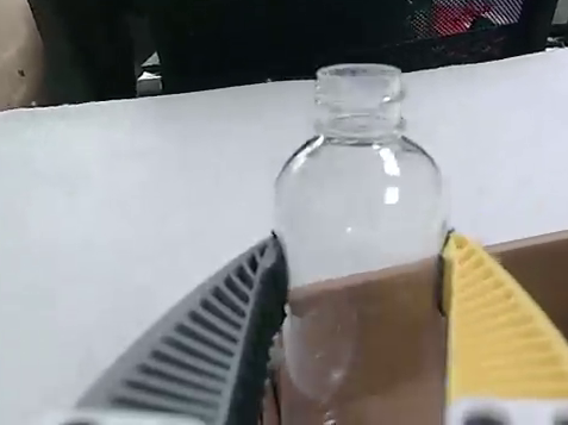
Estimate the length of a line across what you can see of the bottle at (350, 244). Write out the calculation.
True size: about 3.4 cm
Endpoints: (285, 244), (441, 244)
Apparent size = 441 - 285 = 156 px
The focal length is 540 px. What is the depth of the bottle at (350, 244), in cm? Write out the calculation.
Distance = focal length * true size / apparent size = 540 * 3.4 / 156 = 11.8 cm
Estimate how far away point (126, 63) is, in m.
1.616
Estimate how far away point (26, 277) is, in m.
0.235
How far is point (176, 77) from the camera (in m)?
0.566
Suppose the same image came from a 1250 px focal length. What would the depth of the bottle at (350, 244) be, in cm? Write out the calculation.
Distance = focal length * true size / apparent size = 1250 * 3.4 / 156 = 27.2 cm
